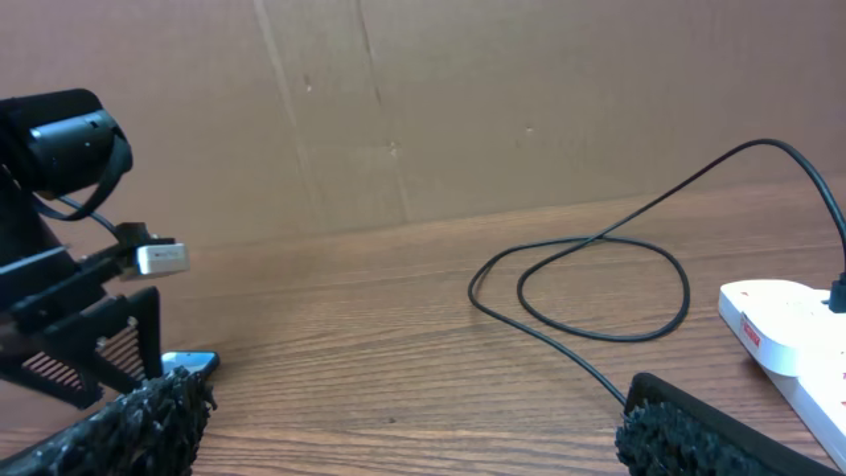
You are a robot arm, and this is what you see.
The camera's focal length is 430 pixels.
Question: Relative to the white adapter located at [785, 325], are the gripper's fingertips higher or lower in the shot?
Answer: lower

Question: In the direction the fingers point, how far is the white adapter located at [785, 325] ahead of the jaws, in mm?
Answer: 147

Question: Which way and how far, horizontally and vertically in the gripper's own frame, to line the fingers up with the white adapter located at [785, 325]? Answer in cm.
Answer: right by 22.7 and down by 8.9

